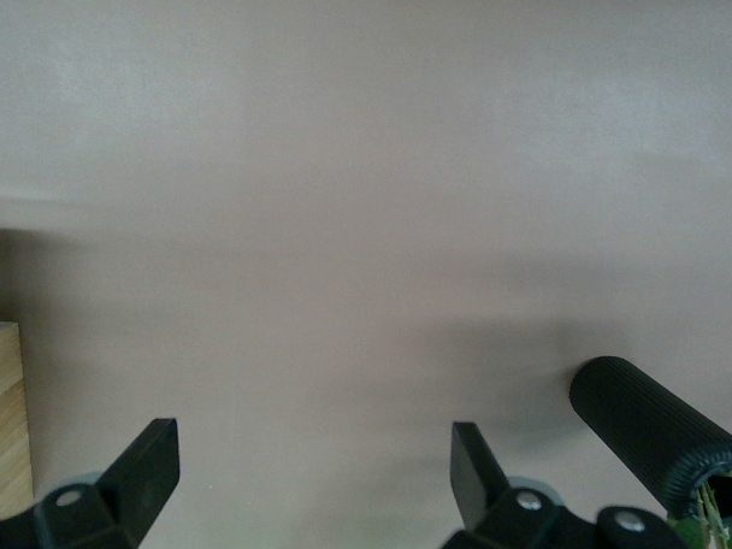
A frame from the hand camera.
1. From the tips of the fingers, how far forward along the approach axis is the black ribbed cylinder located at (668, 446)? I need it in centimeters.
It's 26.0 cm.
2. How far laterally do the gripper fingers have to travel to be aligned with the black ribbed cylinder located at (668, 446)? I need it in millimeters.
I'd say 319 mm right.
